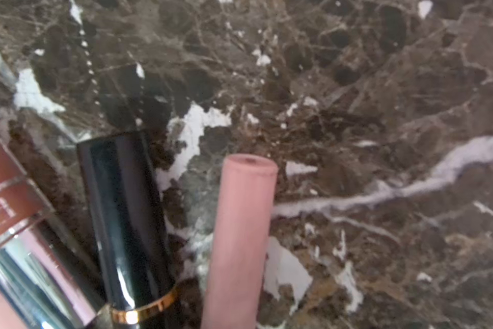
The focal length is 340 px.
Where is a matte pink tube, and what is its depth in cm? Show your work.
Pixel: (249, 173)
Edges: (207, 288), (259, 296)
Apparent size = sqrt((259 - 207)^2 + (296 - 288)^2) = 53 px
Physical size ≈ 1.6 cm
Depth = focal length * physical size / apparent size = 340 * 1.6 / 53 = 10.3 cm
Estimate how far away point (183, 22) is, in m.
0.109
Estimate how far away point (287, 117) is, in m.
0.110
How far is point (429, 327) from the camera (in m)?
0.115
